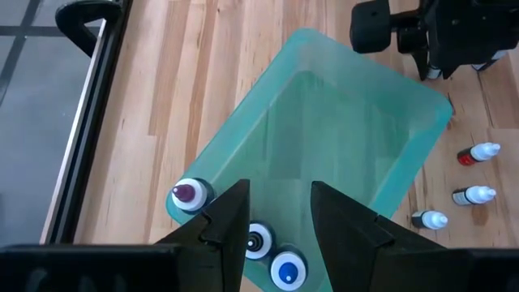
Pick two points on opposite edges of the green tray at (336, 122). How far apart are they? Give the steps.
Actual size ≈ 23.0 cm
Edges: (247, 96), (394, 211)
Apparent size = √((394 − 247)² + (211 − 96)²) = 187 px
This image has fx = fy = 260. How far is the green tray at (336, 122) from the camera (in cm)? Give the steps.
Distance = focal length × actual size / apparent size = 260 × 23.0 / 187 = 32.0 cm
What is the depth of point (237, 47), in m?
0.384
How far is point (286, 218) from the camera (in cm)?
30.8
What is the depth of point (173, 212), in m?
0.263
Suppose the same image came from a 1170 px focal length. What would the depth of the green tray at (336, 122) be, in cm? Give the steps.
Distance = focal length × actual size / apparent size = 1170 × 23.0 / 187 = 143.9 cm
